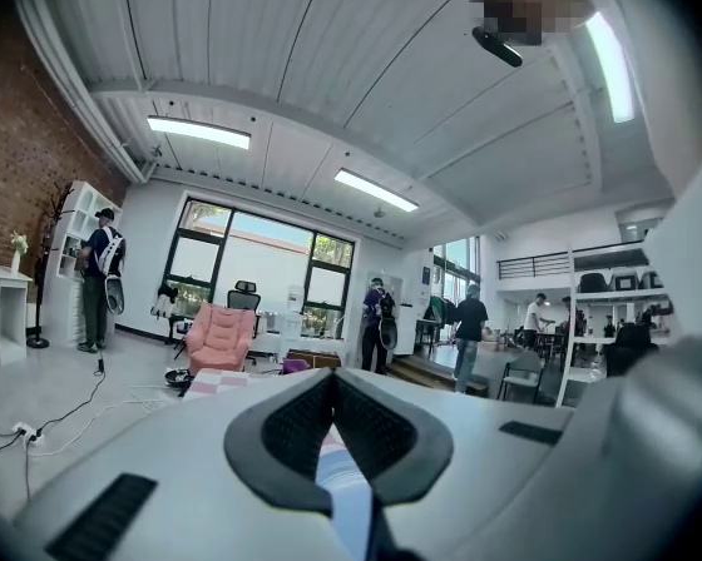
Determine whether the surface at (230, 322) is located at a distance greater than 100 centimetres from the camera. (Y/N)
Y
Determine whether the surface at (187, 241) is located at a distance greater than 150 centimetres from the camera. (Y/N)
Y
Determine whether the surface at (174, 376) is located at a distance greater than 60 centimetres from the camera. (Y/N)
Y
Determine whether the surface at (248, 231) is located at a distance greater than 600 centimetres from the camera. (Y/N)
N
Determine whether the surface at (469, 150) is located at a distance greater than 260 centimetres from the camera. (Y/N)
N
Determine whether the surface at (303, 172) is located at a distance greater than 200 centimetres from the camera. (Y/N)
Y
